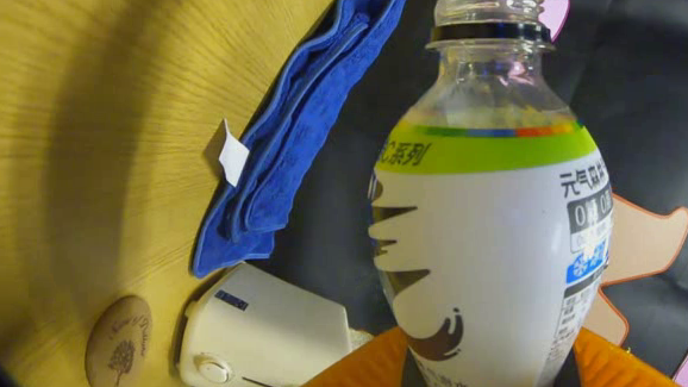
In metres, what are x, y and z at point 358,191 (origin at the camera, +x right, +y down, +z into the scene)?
(0.022, -0.004, 0.569)

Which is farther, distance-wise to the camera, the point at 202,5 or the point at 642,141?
the point at 642,141

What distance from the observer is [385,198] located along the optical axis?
81 mm

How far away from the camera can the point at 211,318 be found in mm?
336

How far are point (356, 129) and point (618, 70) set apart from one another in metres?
0.420

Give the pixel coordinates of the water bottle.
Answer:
(488,237)

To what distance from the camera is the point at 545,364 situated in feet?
0.260

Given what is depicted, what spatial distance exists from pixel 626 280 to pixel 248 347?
0.638 metres

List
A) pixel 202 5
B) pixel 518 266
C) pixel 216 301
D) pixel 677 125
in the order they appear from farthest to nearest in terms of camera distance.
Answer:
pixel 677 125 > pixel 216 301 > pixel 202 5 > pixel 518 266

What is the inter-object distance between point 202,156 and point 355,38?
0.178 metres

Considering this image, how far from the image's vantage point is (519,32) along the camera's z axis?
69mm

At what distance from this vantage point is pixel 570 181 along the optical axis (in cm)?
6.7

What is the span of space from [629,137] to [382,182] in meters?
0.615

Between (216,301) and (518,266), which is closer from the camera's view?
(518,266)

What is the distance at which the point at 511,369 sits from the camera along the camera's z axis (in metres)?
0.079

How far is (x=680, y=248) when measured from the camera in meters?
0.519

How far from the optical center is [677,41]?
15.06 inches

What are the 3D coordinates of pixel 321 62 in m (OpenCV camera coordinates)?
(-0.024, -0.119, 0.304)
